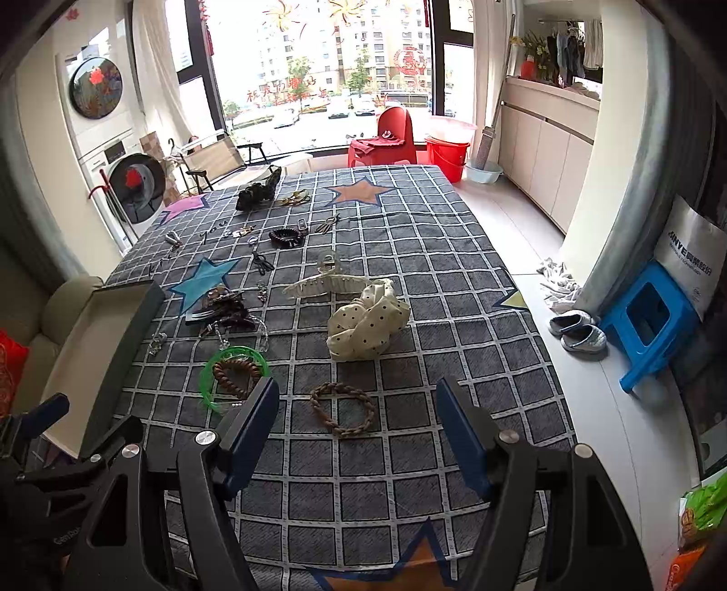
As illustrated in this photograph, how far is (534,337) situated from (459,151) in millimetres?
1811

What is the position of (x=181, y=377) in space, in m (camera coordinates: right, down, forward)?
(-0.200, 0.076, 0.272)

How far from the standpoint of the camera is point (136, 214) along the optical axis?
140.2cm

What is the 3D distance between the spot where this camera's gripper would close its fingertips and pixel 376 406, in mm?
121

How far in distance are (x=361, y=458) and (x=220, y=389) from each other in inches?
6.25

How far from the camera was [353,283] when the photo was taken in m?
0.323

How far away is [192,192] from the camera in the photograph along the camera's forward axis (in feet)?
6.036

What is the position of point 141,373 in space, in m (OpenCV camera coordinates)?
(-0.276, 0.081, 0.276)

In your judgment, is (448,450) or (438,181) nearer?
(448,450)

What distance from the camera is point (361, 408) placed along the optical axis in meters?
0.239

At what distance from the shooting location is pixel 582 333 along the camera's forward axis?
85.2 centimetres

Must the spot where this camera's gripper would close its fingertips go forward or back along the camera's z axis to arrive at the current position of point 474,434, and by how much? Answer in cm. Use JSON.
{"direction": "back", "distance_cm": 5.3}

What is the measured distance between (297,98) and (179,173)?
3.523ft

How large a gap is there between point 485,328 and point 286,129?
2259 mm

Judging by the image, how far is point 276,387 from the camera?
11.4 cm

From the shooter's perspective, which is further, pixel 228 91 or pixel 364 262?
pixel 228 91

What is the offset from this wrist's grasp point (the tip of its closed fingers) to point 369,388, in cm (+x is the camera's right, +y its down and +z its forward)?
(1.1, 3.5, 12.3)

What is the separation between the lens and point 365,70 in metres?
1.512

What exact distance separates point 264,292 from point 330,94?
2.091 metres

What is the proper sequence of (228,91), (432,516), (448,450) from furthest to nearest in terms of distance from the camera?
(228,91)
(448,450)
(432,516)

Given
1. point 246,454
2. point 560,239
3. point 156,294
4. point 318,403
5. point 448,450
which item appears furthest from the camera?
point 560,239

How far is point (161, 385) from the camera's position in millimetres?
264

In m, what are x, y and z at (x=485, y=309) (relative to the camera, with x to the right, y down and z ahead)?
(0.150, -0.001, 0.301)

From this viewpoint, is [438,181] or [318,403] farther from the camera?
[438,181]

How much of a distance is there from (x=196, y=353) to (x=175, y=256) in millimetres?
266

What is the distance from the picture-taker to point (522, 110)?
4.064ft

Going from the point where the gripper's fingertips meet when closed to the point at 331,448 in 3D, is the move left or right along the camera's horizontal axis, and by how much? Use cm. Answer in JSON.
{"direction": "left", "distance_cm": 2.2}
